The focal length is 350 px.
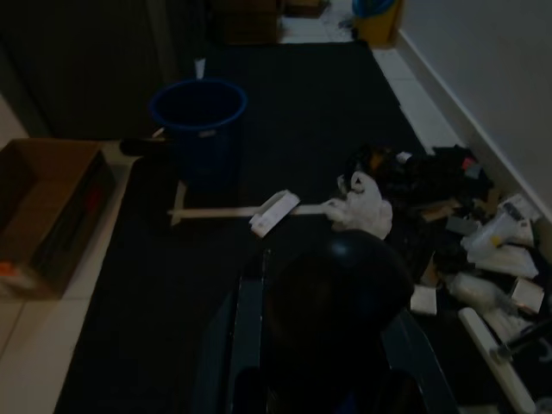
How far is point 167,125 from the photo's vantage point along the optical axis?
0.77 metres

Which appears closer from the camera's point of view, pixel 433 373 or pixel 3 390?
pixel 433 373

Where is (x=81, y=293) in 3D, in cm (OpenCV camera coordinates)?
(-42.1, 18.8, 73.4)

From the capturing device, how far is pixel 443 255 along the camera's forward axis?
74.8cm

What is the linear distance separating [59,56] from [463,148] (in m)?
1.15

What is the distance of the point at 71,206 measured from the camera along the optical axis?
747mm

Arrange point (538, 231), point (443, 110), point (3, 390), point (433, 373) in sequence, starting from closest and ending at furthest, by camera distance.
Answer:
point (433, 373), point (3, 390), point (538, 231), point (443, 110)

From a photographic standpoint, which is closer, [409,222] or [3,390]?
[3,390]

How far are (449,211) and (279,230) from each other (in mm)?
433

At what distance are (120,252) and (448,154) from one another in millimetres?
944

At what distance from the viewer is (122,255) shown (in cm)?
79.5

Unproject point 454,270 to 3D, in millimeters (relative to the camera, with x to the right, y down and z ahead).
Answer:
(369, 139, 740)

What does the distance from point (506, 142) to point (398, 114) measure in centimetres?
36.6

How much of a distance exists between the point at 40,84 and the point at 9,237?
41.2 cm

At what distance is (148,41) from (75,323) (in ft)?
2.21

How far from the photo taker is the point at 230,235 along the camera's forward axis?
2.751ft

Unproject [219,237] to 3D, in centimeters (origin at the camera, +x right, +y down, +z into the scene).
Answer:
(-14.6, 7.8, 83.4)

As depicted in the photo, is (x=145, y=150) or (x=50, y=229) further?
(x=145, y=150)

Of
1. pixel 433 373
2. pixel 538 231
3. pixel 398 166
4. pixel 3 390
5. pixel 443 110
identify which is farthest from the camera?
pixel 443 110

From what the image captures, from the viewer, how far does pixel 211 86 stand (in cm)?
91.6

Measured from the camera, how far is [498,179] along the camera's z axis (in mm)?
945

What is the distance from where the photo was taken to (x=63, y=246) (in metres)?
0.73

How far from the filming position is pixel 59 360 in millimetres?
638
